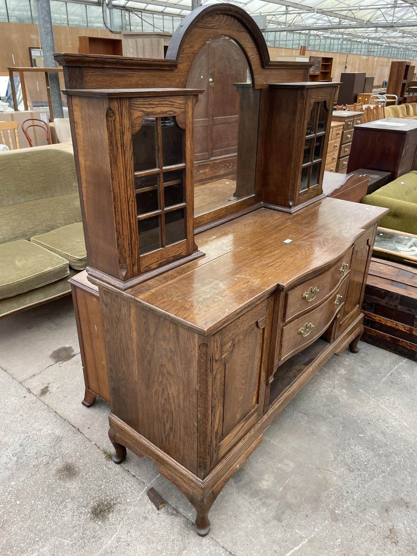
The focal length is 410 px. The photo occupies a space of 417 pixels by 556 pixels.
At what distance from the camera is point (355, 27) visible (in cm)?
1554

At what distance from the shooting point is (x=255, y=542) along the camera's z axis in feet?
5.35

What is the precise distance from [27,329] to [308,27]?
59.6 ft

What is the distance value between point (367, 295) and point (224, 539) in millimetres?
1832

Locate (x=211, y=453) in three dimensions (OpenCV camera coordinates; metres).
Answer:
(0.01, 0.67, 1.55)

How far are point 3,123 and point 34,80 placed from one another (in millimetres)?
6393

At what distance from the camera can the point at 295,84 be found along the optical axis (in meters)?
2.04

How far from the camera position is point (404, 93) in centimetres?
1102

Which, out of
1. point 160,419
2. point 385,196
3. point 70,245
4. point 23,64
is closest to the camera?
point 160,419

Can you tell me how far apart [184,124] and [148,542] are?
1.62m

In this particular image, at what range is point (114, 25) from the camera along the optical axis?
13.2 m

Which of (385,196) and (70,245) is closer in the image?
(70,245)

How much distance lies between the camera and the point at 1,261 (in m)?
2.76

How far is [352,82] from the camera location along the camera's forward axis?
10.3 m

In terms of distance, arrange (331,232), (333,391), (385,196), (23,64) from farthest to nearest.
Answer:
(23,64)
(385,196)
(333,391)
(331,232)

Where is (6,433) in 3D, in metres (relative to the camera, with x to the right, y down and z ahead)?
(-1.05, 0.81, 2.13)

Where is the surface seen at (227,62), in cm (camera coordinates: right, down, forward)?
(9, -98, 185)

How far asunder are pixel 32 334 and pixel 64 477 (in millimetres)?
1320

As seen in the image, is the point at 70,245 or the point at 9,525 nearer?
the point at 9,525

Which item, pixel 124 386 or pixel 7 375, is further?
pixel 7 375

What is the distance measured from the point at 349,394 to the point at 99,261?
5.60ft

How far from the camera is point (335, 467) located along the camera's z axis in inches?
77.4

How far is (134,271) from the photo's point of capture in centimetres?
150
